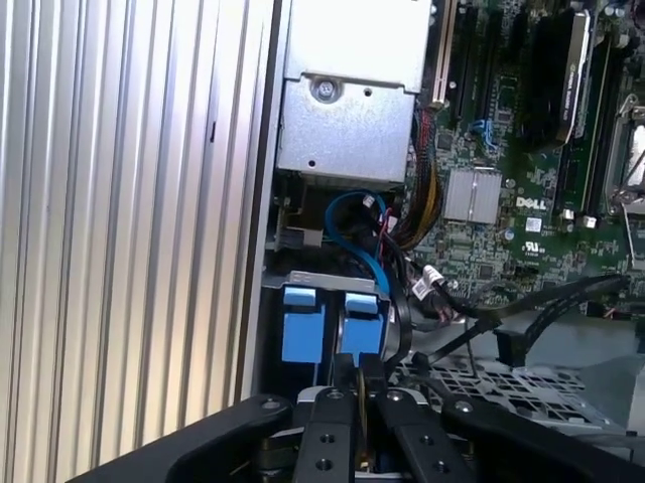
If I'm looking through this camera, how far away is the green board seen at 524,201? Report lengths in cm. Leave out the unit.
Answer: 33.7
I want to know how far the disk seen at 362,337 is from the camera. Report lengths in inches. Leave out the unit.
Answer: 8.2
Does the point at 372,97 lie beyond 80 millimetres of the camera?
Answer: Yes
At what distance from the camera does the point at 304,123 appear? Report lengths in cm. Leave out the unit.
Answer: 18.9
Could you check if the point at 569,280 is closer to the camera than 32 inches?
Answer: Yes
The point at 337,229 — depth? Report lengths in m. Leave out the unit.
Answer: 0.272
